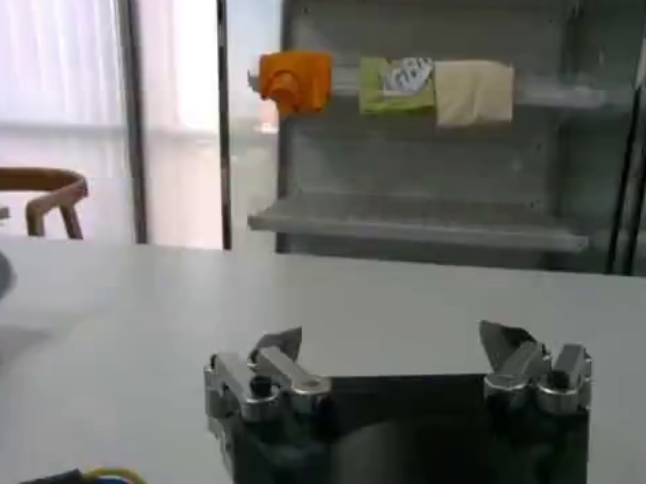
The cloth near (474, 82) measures 0.19 metres across.
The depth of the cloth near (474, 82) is 1.11 metres.
